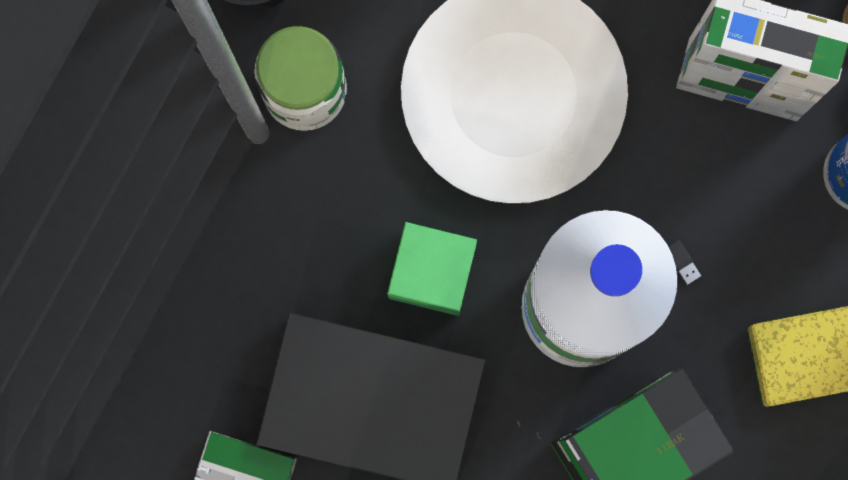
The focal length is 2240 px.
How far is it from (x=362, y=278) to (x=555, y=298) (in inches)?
11.07

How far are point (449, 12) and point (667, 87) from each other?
170 mm

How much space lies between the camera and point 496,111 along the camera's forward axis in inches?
64.76

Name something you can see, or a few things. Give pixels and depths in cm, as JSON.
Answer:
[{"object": "cube", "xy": [432, 269], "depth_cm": 158.5}, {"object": "bottle", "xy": [599, 289], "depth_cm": 133.3}]

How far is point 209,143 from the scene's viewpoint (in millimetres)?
1504

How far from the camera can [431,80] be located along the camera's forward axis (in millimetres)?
1640

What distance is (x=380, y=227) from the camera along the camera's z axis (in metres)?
1.641

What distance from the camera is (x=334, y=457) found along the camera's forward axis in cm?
158.2

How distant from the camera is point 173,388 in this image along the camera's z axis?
162.9 cm

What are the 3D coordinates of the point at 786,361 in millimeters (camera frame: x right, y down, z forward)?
(259, 87, 1602)

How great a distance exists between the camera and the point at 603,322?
137.1 centimetres

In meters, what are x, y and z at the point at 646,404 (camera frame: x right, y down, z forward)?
(0.144, 0.107, 1.454)

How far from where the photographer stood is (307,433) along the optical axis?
1.584 m

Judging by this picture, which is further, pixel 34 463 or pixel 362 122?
pixel 362 122

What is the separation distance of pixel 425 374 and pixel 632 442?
0.638ft

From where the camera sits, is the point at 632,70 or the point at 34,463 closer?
the point at 34,463

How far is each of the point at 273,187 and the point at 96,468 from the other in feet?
0.791

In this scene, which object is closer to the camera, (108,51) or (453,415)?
(108,51)
